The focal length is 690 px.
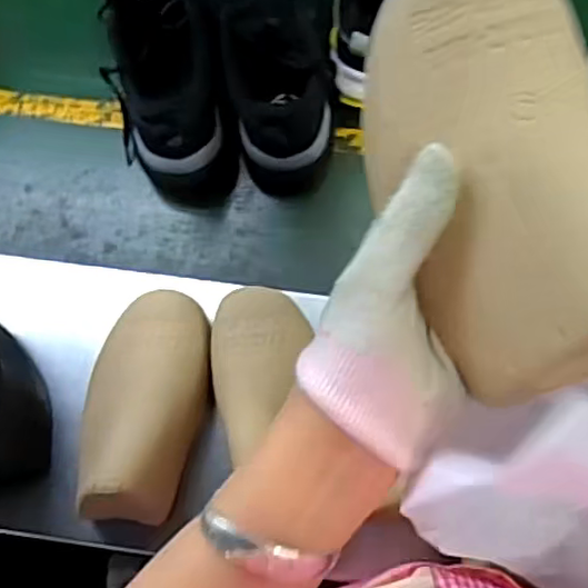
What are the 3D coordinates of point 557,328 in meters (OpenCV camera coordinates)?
(0.090, 0.012, 0.232)

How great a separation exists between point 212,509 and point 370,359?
0.305 feet

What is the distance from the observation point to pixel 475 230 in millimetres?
258

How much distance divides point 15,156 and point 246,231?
0.25 metres

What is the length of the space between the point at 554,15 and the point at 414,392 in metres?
0.16

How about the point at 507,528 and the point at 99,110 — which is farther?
the point at 99,110

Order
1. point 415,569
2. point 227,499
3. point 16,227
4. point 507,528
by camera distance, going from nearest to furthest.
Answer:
point 227,499
point 507,528
point 415,569
point 16,227

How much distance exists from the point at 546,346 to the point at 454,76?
112mm

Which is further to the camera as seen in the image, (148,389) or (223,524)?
(148,389)

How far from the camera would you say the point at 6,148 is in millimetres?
716

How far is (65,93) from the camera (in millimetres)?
751

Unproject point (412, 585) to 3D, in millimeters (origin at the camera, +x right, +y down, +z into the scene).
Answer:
(69, 168, 398)

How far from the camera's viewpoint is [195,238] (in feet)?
2.20

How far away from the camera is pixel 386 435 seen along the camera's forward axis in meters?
0.26

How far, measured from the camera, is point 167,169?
637mm

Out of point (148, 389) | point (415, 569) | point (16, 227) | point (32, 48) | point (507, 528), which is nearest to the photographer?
point (507, 528)

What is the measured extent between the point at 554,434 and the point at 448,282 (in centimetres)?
7.6

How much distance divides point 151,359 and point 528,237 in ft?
1.24

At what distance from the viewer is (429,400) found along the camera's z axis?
274mm

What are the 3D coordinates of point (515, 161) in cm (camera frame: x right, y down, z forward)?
(8.2, -4.9, 25.0)

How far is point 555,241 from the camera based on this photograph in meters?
0.23

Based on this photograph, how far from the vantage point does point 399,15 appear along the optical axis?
0.28 m

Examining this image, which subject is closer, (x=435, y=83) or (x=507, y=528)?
(x=435, y=83)
